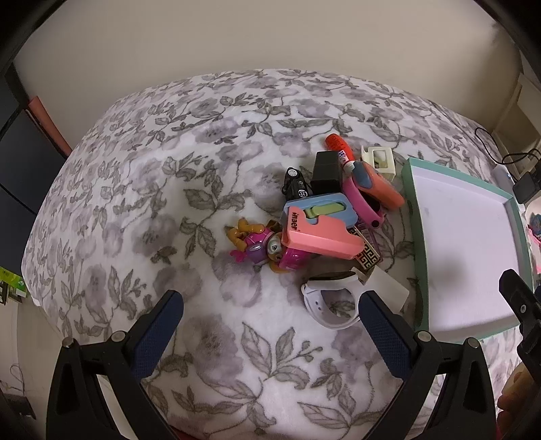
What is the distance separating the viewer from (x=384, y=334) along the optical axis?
75 millimetres

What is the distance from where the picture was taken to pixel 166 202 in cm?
25.6

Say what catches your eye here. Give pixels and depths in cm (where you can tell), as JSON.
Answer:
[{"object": "pink band", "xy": [363, 203]}, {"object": "red glue stick", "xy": [340, 147]}, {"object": "shallow green-rimmed tray", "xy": [418, 237], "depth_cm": 18.6}, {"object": "white watch band", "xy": [330, 301]}, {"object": "black box", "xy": [326, 169], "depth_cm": 20.4}, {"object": "cream clip", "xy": [379, 159], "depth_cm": 22.7}]

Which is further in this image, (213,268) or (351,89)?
(351,89)

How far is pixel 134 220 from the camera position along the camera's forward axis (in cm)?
25.0

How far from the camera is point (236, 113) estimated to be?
1.061 ft

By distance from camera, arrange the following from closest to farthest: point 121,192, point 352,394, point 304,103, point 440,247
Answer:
point 352,394, point 440,247, point 121,192, point 304,103

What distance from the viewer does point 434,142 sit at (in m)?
0.264

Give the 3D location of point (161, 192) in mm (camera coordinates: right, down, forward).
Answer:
(-155, -57, 265)

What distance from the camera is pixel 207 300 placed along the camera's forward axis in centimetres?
19.9

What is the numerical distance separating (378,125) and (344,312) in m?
0.295

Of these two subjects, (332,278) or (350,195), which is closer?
(332,278)

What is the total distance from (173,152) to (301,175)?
211mm

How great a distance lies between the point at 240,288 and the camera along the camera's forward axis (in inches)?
7.95

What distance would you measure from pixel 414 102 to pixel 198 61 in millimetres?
577

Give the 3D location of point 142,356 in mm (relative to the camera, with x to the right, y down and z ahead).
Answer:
(-51, 49, 60)

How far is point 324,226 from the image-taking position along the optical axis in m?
0.166

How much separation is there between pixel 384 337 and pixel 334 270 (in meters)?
0.127
